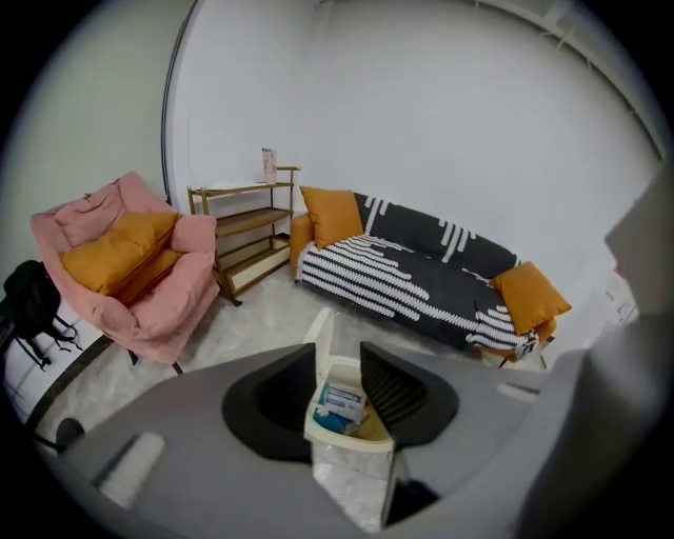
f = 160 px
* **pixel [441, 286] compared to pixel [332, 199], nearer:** pixel [441, 286]
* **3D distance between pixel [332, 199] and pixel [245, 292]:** 87 centimeters
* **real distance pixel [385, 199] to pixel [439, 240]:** 53 centimeters
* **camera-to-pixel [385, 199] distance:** 119 centimeters
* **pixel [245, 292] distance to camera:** 102 centimeters
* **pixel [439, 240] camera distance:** 107 centimeters
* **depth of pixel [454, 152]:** 82 centimeters
